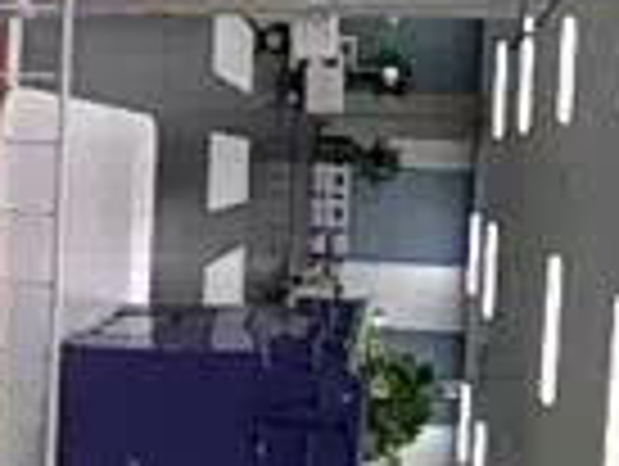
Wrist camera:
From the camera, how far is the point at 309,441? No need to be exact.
Depth: 99 centimeters.
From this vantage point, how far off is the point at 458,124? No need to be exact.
I'd say 1191 centimeters.
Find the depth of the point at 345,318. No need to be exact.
Looks like 113 centimeters.
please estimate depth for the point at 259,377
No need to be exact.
It's 99 centimeters away.
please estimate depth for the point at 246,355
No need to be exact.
99 centimeters from the camera.
